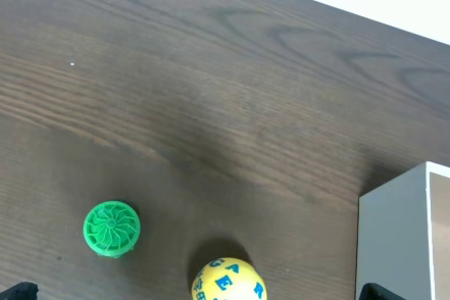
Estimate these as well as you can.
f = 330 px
the green round toy at (112, 223)_width (inches): 2
sensor-to-ball at (228, 289) distance (inches): 10
